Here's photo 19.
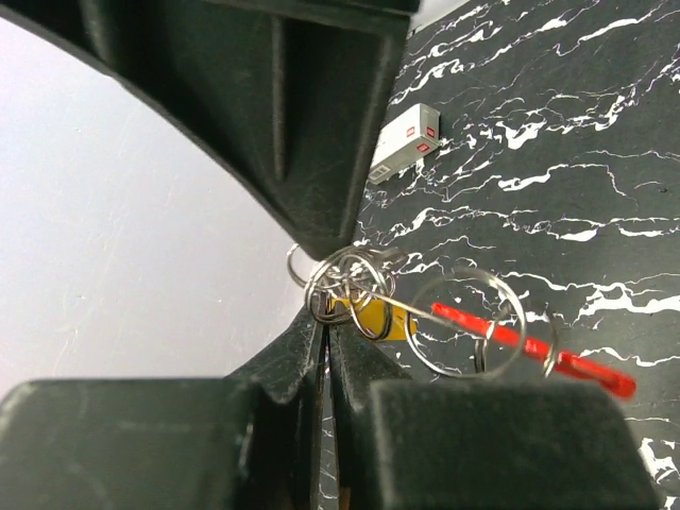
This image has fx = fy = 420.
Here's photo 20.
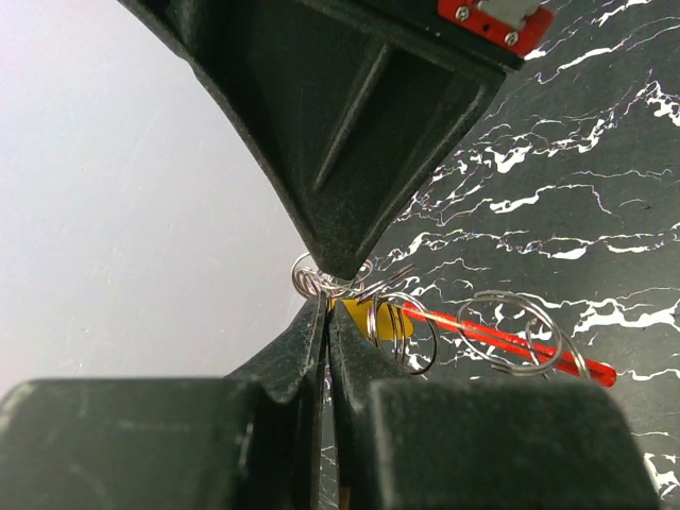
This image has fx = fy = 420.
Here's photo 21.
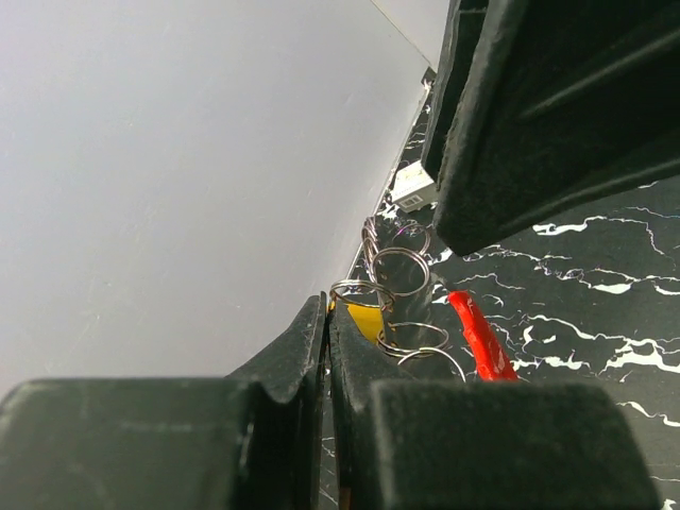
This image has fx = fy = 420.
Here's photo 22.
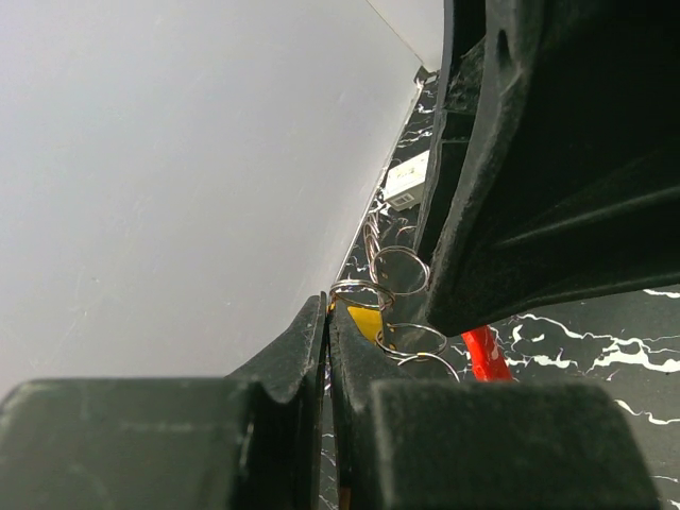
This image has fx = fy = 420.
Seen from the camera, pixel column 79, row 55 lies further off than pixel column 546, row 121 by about 41 cm.
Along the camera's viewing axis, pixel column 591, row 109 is 7 cm out.
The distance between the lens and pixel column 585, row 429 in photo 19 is 3 cm.
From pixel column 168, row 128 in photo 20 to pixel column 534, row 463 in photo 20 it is 62 cm.
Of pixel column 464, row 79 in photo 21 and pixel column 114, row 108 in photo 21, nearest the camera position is pixel column 464, row 79 in photo 21.
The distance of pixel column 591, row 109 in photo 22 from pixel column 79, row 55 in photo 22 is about 57 cm.
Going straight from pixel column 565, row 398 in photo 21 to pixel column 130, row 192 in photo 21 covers 56 cm.
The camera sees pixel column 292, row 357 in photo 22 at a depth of 9 cm.
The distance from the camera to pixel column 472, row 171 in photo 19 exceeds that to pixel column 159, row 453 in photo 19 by 42 cm.
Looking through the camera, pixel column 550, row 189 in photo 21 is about 9 cm away.
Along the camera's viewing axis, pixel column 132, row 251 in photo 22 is 52 cm out.
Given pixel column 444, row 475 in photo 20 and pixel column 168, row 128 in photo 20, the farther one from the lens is pixel column 168, row 128 in photo 20.
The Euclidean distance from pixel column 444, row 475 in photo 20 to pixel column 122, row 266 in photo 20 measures 57 cm.
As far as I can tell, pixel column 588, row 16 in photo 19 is 39 cm from the camera.
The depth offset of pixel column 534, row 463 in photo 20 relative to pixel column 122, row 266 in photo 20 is -50 cm.
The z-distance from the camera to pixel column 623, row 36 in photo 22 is 7 cm.
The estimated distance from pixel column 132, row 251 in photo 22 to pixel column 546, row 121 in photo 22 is 53 cm.
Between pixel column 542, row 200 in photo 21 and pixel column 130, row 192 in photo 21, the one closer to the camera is pixel column 542, row 200 in photo 21.
